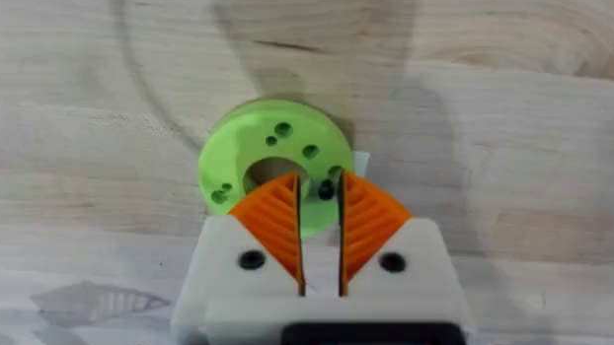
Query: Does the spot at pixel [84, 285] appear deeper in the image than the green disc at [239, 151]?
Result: Yes.
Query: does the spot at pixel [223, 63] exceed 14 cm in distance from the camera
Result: Yes.
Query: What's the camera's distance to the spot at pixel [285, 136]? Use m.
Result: Around 0.189 m.
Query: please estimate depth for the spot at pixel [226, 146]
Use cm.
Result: Around 19.1 cm.
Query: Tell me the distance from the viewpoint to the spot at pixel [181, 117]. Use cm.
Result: Around 20.3 cm.
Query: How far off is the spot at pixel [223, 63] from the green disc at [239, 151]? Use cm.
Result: Around 4.6 cm.
